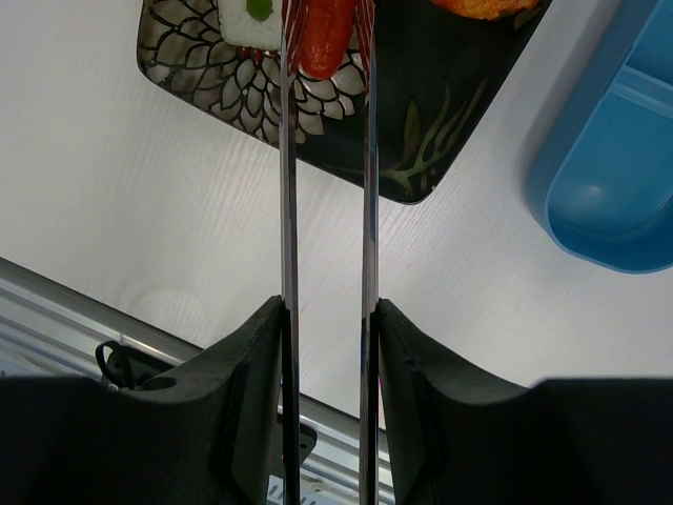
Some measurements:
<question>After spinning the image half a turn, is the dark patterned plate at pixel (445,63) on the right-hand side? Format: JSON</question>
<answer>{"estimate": "no"}</answer>
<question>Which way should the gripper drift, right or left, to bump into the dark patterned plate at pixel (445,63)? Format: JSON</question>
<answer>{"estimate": "right"}</answer>
